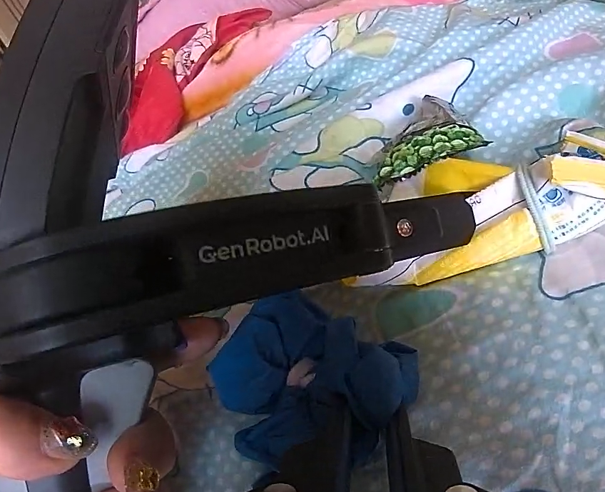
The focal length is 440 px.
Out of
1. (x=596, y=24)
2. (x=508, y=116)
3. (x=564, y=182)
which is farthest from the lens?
(x=596, y=24)

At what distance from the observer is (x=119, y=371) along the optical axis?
110 mm

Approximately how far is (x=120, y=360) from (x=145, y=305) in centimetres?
4.4

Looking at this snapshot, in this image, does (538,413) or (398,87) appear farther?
(398,87)

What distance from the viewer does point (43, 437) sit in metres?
0.087

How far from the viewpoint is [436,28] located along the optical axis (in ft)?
1.018

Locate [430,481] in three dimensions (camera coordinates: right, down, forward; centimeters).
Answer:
(2.6, 4.9, 7.9)

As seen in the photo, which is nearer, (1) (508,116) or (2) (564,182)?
(2) (564,182)

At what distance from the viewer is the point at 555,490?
8.5cm

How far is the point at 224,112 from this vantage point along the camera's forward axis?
0.374m

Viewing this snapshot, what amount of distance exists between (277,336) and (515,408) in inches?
3.09

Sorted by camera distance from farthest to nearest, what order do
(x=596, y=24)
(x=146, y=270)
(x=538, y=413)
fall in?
(x=596, y=24) → (x=538, y=413) → (x=146, y=270)

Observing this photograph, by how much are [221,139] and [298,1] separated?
74.9 centimetres

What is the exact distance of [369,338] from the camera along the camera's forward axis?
0.156m

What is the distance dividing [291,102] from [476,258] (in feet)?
0.764

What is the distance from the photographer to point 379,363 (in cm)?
12.0

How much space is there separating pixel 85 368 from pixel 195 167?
269mm

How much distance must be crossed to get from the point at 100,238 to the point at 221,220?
2.3cm

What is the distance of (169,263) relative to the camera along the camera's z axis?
0.079 m

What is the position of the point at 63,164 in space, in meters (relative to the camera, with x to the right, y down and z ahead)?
(-0.055, -0.020, 0.089)

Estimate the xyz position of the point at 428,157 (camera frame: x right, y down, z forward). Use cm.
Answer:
(4.9, -3.6, 16.9)

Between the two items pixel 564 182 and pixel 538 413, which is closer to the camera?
pixel 538 413

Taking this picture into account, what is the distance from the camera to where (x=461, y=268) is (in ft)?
0.500
